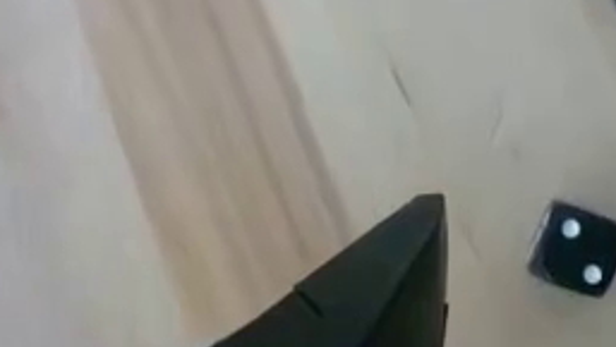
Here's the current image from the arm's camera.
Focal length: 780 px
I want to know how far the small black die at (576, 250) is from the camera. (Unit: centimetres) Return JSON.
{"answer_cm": 13.1}
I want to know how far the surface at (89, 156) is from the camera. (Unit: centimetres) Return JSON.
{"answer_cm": 15.2}
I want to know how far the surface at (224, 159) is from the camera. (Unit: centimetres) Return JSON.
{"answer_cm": 14.8}
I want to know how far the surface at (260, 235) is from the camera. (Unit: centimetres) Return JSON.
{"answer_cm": 14.6}
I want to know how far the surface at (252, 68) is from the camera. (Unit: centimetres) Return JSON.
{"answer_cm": 14.8}
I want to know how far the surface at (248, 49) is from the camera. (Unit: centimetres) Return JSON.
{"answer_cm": 14.8}
